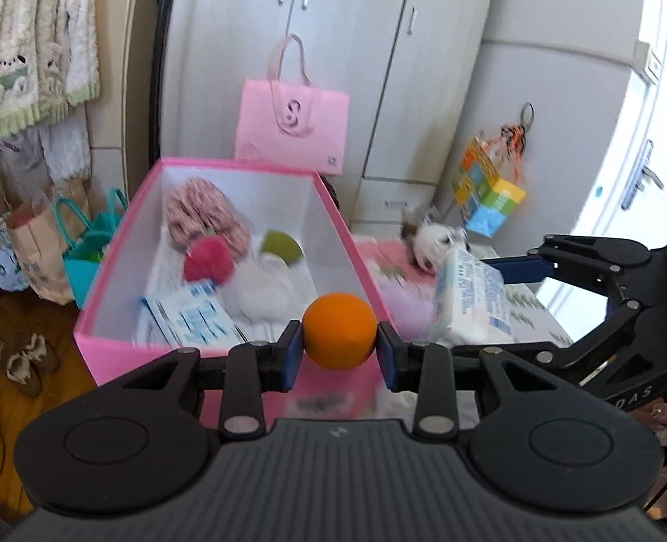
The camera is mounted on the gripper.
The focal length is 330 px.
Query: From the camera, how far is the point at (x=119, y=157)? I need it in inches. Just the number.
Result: 37.0
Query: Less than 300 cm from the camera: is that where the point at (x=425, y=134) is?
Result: yes
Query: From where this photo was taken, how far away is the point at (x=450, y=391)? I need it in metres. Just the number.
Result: 0.076
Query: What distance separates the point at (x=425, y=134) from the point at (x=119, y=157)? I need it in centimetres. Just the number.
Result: 111.0
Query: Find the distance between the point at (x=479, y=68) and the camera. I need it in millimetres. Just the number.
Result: 993
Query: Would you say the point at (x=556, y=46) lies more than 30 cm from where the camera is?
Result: yes
